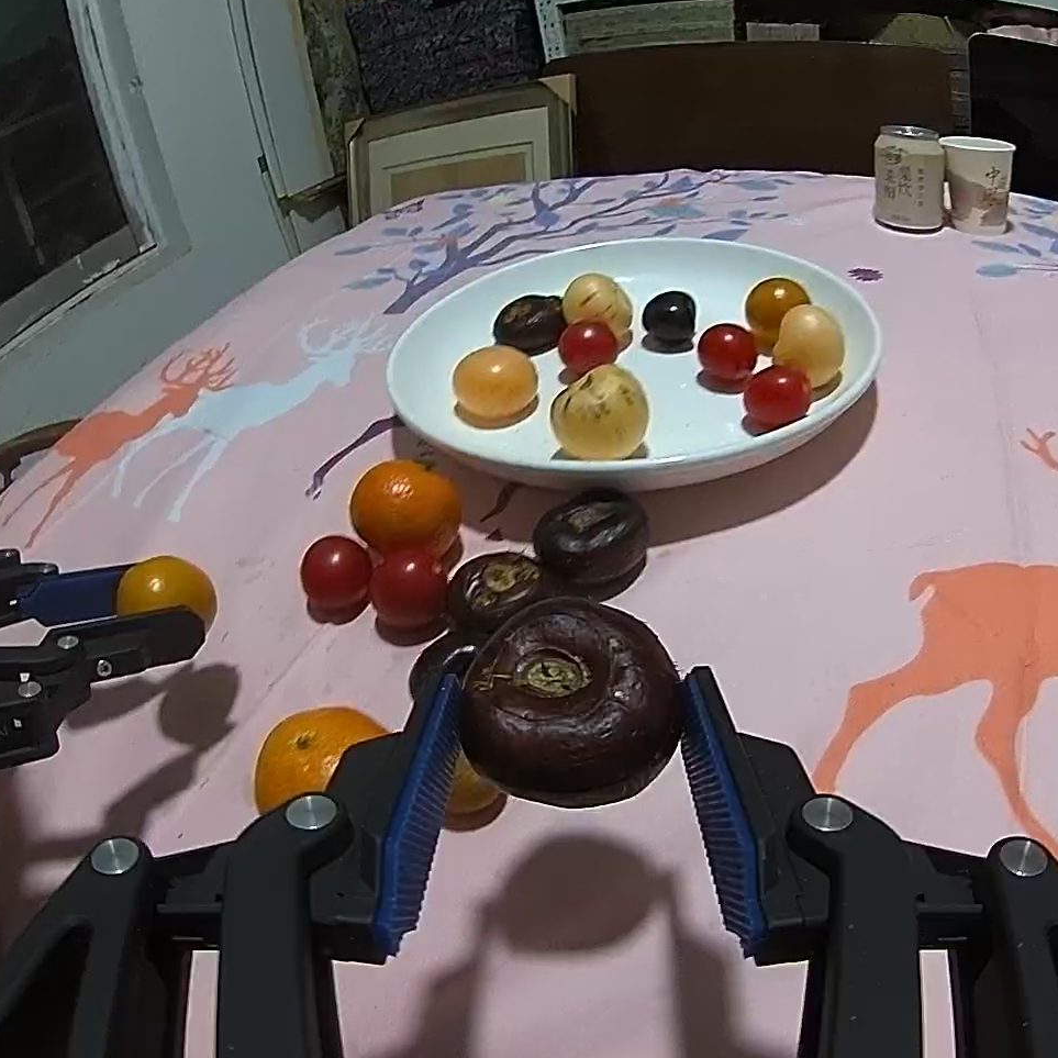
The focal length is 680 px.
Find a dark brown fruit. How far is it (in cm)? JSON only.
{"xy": [570, 701], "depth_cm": 11.4}
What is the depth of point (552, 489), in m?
0.297
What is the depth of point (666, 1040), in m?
0.124
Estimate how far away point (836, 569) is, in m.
0.236
